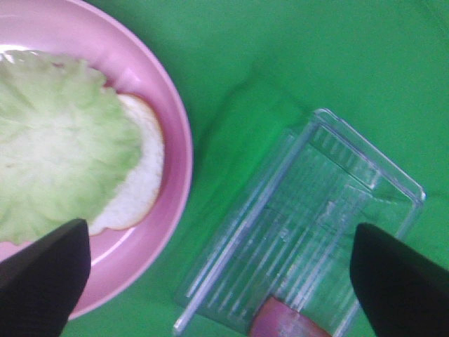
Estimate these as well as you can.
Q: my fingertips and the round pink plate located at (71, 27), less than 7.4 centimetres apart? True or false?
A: false
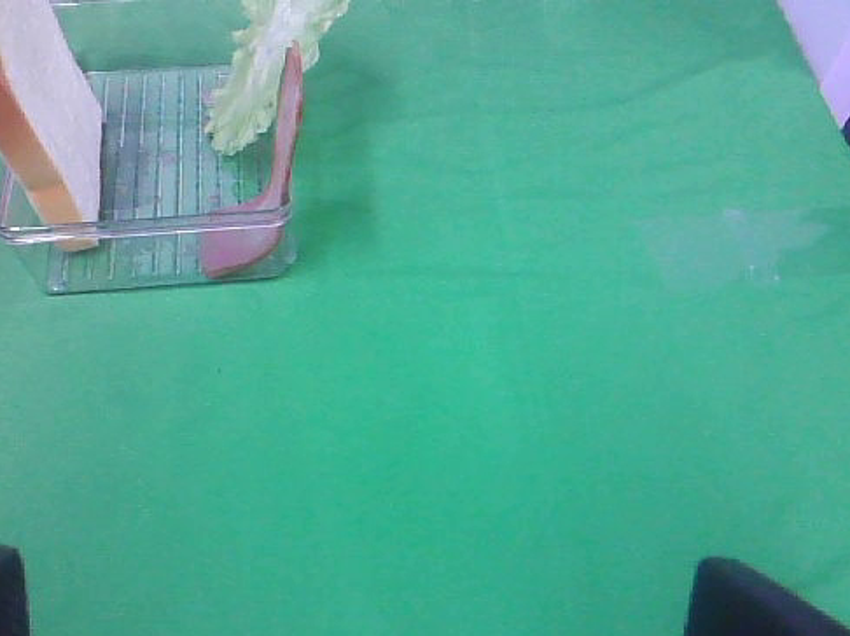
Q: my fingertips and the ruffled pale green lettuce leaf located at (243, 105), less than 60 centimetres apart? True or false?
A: true
